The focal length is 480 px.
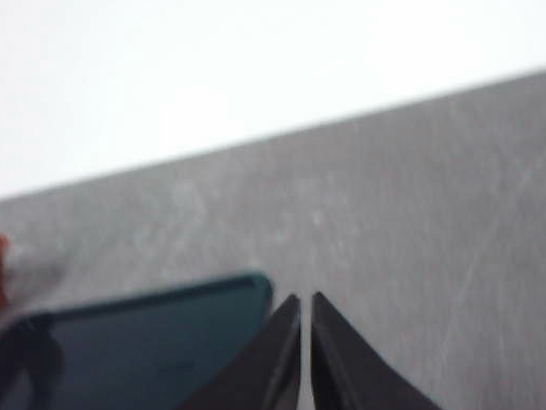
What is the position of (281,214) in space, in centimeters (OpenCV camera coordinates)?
(1.0, 1.1, 53.4)

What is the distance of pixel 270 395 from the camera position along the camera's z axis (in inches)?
3.09

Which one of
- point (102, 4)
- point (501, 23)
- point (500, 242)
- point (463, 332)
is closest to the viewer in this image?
point (463, 332)

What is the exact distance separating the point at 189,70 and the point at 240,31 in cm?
9.7

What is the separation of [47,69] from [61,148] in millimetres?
129

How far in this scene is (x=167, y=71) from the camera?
2.371ft

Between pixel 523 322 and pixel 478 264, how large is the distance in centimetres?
6.7

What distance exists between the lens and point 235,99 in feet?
2.402

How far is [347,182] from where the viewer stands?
554mm

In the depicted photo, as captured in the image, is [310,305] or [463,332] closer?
[463,332]

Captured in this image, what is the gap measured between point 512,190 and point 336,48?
342 mm

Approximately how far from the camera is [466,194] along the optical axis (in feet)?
1.517

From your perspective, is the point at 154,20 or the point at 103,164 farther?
the point at 103,164

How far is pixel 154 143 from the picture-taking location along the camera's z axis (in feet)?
2.569

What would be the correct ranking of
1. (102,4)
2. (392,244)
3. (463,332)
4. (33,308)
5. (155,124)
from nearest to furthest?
(463,332), (392,244), (33,308), (102,4), (155,124)

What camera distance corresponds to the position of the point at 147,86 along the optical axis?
29.05 inches

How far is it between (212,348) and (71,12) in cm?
55.2

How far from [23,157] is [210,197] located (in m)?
0.388

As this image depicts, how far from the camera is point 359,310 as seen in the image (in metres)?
0.369

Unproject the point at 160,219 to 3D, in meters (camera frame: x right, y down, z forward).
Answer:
(-0.141, 0.019, 0.612)

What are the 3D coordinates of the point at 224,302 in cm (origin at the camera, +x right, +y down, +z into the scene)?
(-4.2, 8.5, 42.1)

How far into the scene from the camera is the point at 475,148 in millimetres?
535

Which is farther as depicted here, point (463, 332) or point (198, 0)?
point (198, 0)
